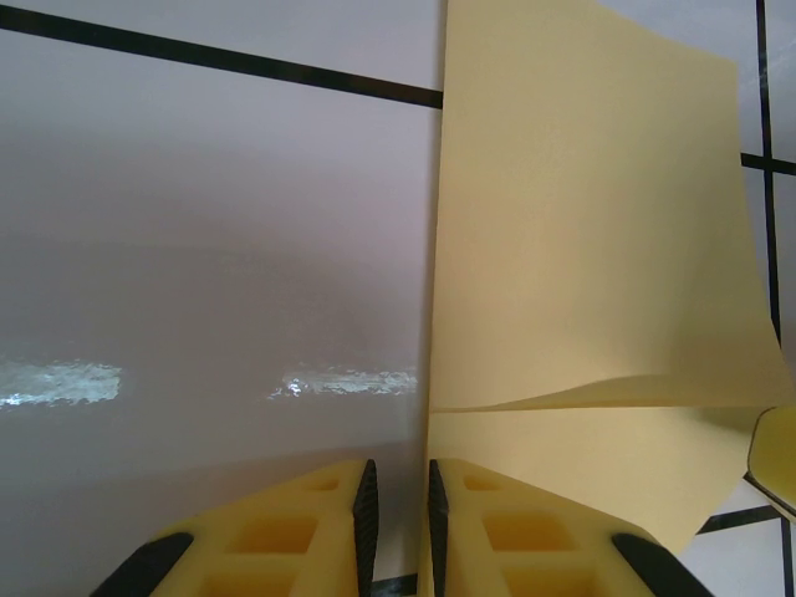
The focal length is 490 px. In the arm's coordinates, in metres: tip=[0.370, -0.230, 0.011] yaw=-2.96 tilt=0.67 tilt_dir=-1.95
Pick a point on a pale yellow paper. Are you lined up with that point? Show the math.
Pale yellow paper: at (598, 282)
Where the gripper would land if lowered straight down: (395, 475)
Offset right in the picture: about 0.052 m
Offset up in the picture: about 0.041 m
Picture right, in the arm's axes = (cos(yaw), sin(yaw)) = (cos(-2.96), sin(-2.96)) = (-0.984, -0.181)
Picture up, in the arm's axes = (-sin(yaw), cos(yaw)) = (0.181, -0.984)
Move = offset right * picture right + offset up * picture up = 0.052 * (-0.984, -0.181) + 0.041 * (0.181, -0.984) = (-0.044, -0.050) m
Target = tip + move = (0.370, -0.230) + (-0.044, -0.050) = (0.326, -0.280) m
Distance to move = sqrt((-0.044)^2 + (-0.050)^2) = 0.067 m
Lined up (within 0.02 m)? 0.067 >= 0.02, so no
